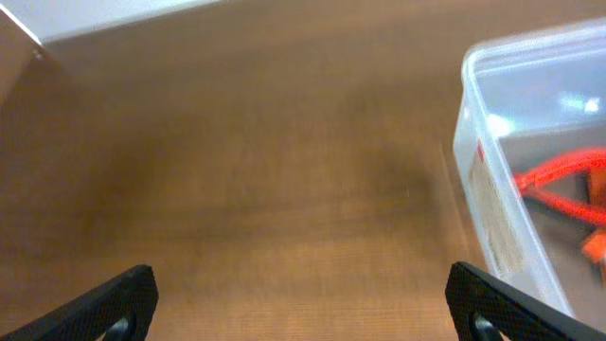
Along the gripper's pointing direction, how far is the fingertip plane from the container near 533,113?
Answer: 6.9 inches
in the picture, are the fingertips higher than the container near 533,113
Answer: No
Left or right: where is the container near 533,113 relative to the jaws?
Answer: Right
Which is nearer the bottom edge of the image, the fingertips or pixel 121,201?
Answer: The fingertips
